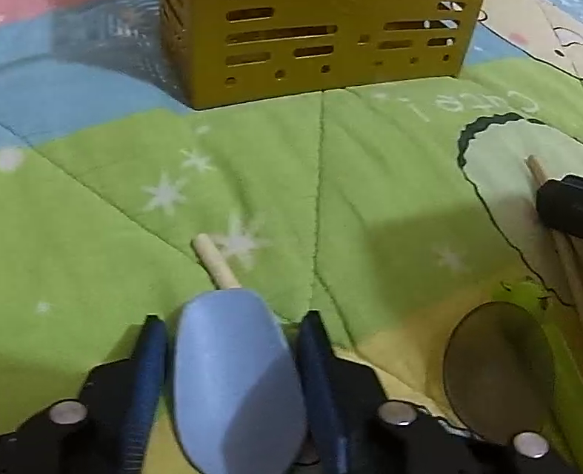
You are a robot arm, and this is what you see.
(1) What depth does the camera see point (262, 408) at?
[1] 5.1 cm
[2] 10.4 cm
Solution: [2]
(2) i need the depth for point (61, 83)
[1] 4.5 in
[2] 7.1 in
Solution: [2]
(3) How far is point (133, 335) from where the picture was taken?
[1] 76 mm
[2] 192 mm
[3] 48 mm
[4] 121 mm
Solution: [4]
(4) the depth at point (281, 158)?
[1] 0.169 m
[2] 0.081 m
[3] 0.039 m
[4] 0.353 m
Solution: [1]
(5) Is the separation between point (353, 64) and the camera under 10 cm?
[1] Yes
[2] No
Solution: [2]
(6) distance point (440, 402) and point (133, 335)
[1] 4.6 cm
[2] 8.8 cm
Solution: [2]
